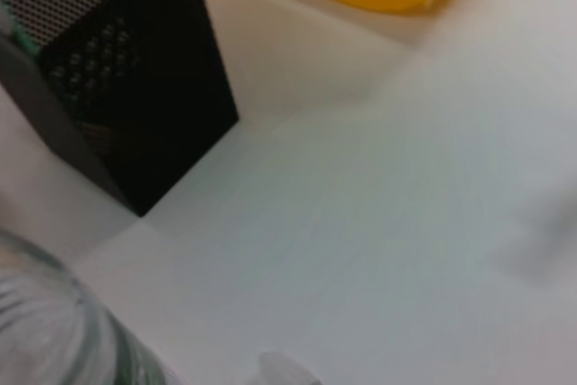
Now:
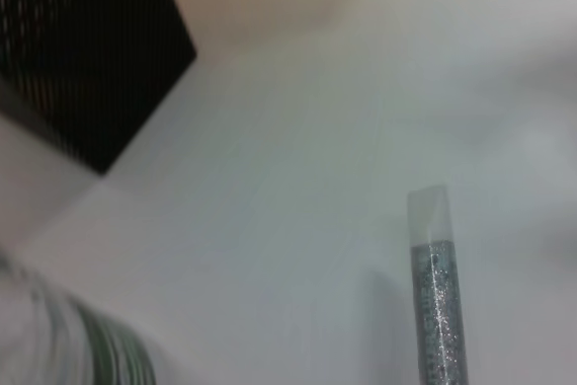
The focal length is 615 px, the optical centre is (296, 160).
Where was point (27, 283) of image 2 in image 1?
[73, 287]
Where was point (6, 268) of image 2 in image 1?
[59, 271]
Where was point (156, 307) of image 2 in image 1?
[176, 341]
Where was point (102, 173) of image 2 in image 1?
[141, 216]
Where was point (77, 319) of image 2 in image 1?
[109, 326]
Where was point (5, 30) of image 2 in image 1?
[77, 82]
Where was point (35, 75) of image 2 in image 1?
[97, 122]
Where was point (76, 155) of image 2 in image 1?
[121, 196]
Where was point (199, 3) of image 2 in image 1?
[243, 73]
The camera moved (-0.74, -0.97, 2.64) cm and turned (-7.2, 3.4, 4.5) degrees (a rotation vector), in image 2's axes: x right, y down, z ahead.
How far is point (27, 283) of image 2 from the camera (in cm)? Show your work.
In image 1: (73, 287)
Lens distortion: small
Without the rotation = (73, 287) rotated by (7.2, -3.4, -4.5) degrees = (43, 229)
Parallax in y = 229 − 283 = -54 px
Pixels from centre = 229 − 160 = 69 px
Depth = (focal length × move down − pixels from centre × move ahead) / parallax = (615 × (-0.97) − 69 × 2.64) / (-54) = (-596.55 − 182.16) / (-54) = -778.71 / (-54) = 14.4 cm
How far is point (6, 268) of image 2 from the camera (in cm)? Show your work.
In image 1: (59, 271)
Lens distortion: small
Without the rotation = (59, 271) rotated by (7.2, -3.4, -4.5) degrees = (27, 214)
Parallax in y = 214 − 268 = -54 px
Pixels from centre = 214 − 160 = 54 px
Depth = (focal length × move down − pixels from centre × move ahead) / parallax = (615 × (-0.97) − 54 × 2.64) / (-54) = (-596.55 − 142.56) / (-54) = -739.11 / (-54) = 13.7 cm
